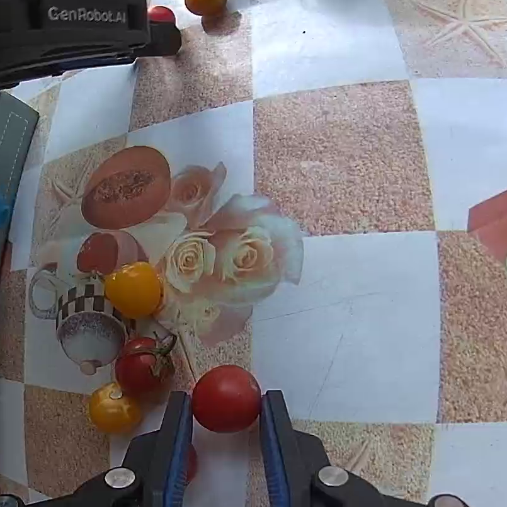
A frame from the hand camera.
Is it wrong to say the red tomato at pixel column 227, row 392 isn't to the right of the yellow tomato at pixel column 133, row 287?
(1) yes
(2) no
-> 1
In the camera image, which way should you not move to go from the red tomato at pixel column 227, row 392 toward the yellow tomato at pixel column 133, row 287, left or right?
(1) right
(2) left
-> 1
